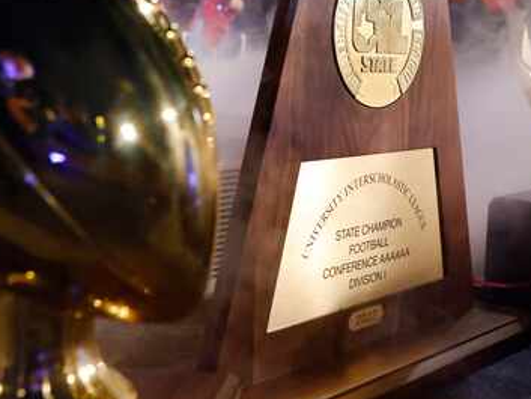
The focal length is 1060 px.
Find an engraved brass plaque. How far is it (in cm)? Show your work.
Location: (358, 234)
Edge pixels: (268, 328), (433, 160)
Size in pixels = √((433 - 268)² + (328 - 160)²) = 235 px
Real size ≈ 21.1 cm
Depth = focal length × real size / size in pixels = 1060 × 21.1 / 235 = 95.2 cm
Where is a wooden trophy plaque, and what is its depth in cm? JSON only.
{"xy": [351, 188], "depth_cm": 94.2}
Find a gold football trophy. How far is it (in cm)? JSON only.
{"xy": [20, 137], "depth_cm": 51.0}
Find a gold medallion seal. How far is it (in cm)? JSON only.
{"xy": [379, 29], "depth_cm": 96.0}
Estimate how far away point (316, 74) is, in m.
0.898
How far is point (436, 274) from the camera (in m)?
1.053
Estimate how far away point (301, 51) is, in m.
0.883
